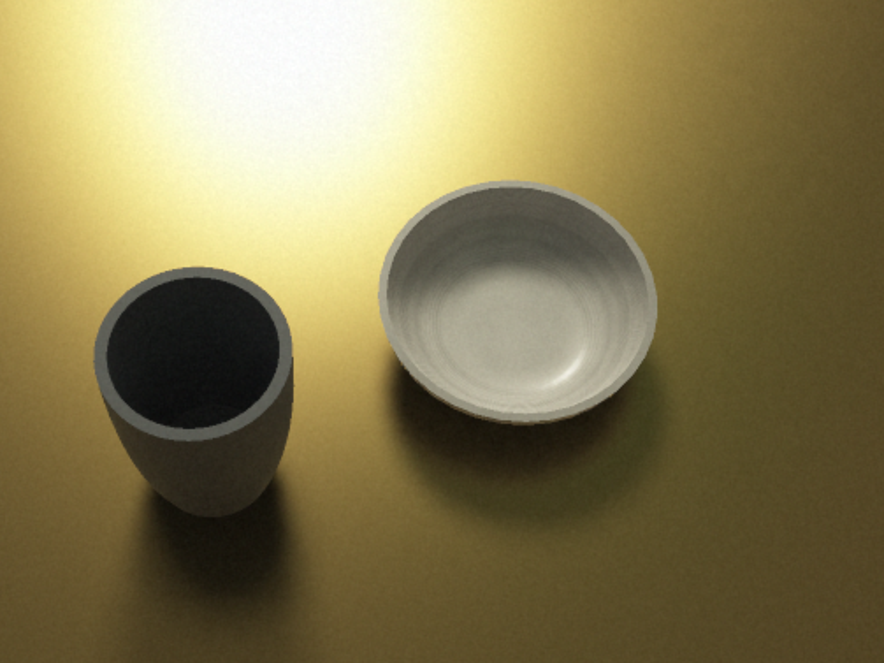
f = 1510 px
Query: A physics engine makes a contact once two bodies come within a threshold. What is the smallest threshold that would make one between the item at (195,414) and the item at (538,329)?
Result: about 4.2 cm
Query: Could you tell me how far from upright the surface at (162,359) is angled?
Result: about 6°
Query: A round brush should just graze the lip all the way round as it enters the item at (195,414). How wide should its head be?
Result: about 5.2 cm
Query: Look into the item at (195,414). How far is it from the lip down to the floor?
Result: about 7.4 cm
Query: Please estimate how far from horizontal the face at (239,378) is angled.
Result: about 81°
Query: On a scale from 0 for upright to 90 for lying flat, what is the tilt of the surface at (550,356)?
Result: about 90°
